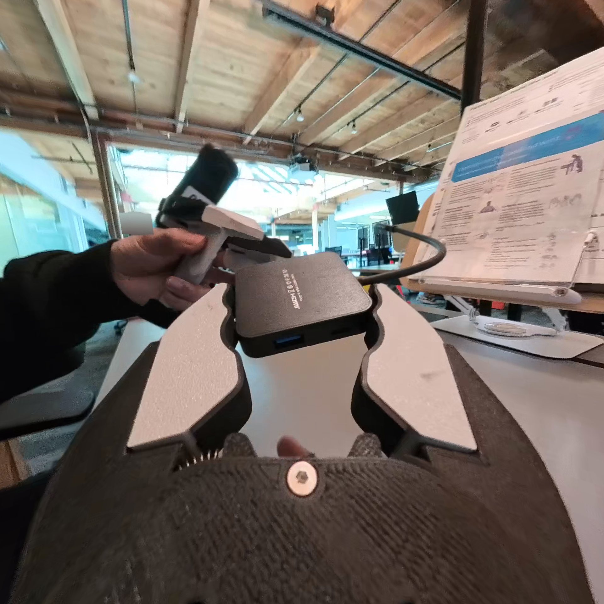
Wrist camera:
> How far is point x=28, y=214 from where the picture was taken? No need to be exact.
435 centimetres.
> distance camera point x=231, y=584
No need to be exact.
4 centimetres.
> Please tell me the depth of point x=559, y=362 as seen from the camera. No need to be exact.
36 centimetres.
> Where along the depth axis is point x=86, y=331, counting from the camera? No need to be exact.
29 centimetres.
